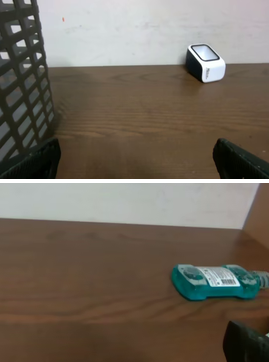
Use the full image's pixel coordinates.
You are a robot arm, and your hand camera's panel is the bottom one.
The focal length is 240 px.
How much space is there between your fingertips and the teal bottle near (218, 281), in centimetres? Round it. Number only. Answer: 36
